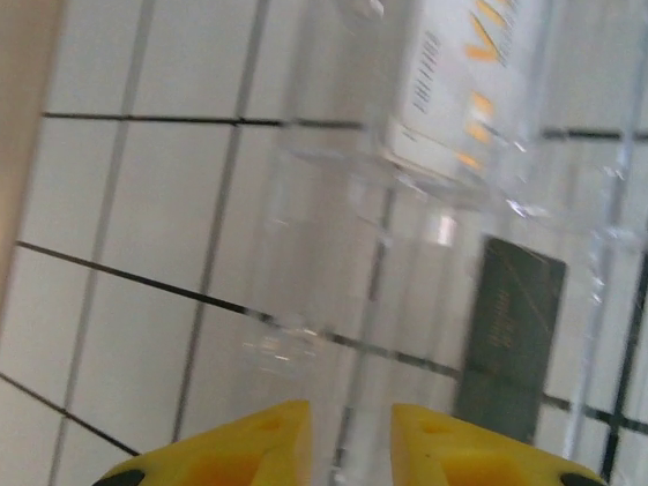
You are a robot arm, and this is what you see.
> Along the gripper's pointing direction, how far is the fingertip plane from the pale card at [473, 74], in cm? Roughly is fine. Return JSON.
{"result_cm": 5}
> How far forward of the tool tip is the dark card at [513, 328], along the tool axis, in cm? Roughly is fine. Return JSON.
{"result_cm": 3}
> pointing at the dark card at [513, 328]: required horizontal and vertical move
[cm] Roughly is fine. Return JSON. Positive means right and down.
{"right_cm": 4, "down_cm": 0}
